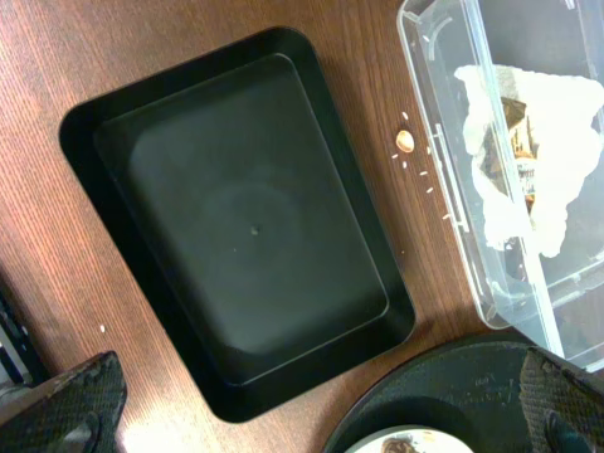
gripper advance to level with the shallow black tray at x=208, y=151: 9.9 inches
TCP lateral offset to the shallow black tray at x=208, y=151: left by 3.7 inches
